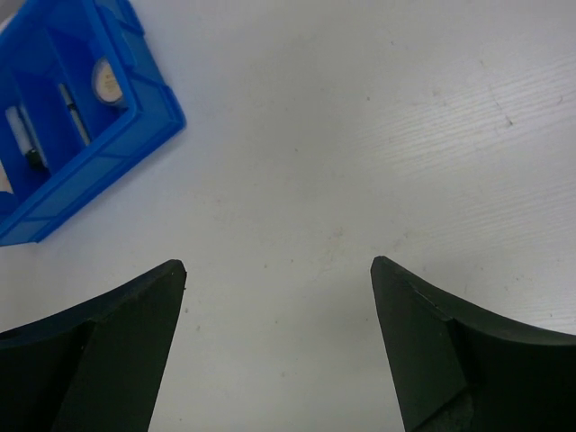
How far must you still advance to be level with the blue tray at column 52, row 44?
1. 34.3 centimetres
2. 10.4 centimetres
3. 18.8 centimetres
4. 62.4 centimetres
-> 1
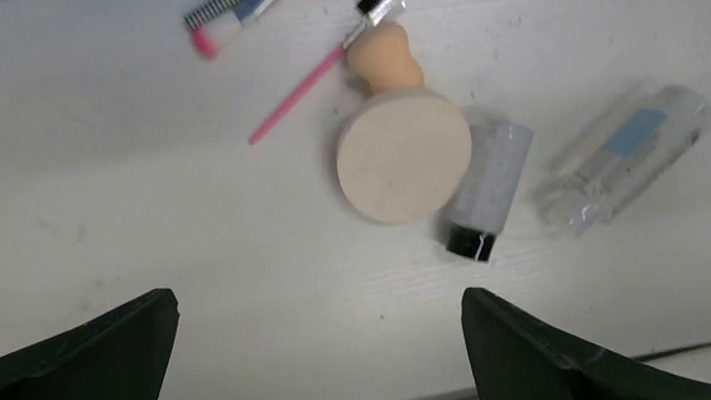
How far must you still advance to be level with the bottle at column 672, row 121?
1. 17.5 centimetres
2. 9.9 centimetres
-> 1
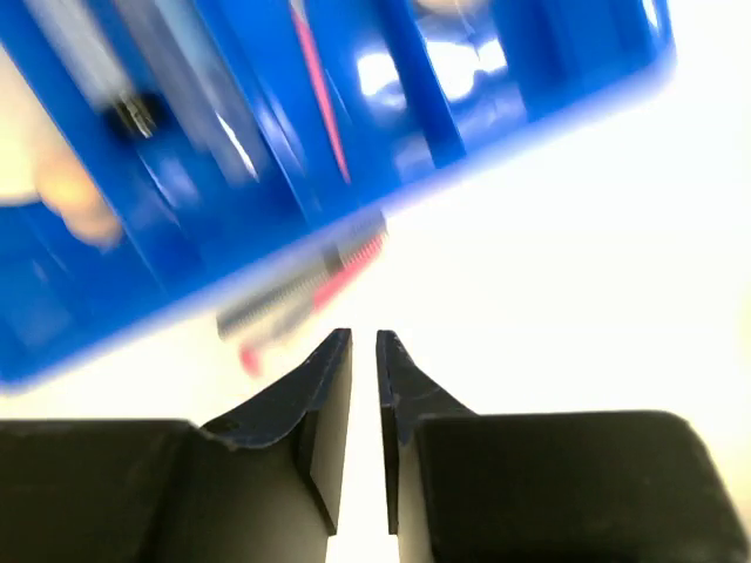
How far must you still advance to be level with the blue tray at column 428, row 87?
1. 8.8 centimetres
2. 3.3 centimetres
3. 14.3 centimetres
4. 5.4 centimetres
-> 3
